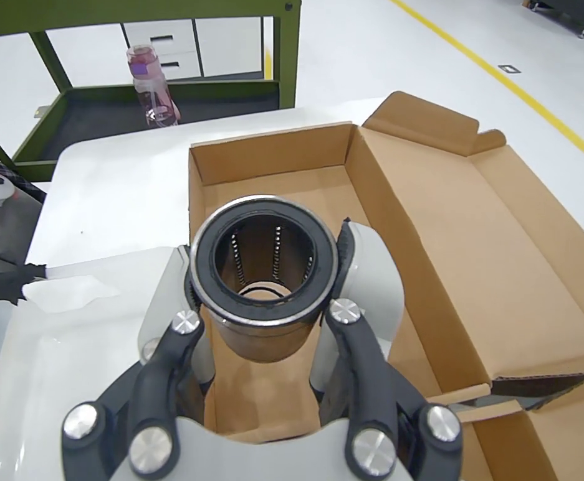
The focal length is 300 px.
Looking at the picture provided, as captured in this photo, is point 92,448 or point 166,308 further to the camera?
point 166,308

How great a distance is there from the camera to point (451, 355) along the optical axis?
0.825 feet

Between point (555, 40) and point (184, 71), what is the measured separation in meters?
2.942

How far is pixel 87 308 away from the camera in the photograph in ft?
0.916

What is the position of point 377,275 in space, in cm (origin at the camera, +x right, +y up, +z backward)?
(2.8, -1.2, -10.2)

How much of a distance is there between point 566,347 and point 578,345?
0.085ft

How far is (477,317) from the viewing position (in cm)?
24.5

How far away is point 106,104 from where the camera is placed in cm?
86.0

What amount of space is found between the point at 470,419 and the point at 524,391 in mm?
47

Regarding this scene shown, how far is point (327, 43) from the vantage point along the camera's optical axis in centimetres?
211.6

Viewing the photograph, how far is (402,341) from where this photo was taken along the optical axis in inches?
11.58

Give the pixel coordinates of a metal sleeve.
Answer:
[263,275]

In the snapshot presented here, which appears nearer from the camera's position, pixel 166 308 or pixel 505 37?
pixel 166 308

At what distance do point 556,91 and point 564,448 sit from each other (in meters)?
2.441

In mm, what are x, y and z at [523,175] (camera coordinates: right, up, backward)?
(332, 94, -428)

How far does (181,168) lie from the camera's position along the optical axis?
1.441ft

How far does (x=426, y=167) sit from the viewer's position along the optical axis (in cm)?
37.8

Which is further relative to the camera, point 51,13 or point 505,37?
point 505,37
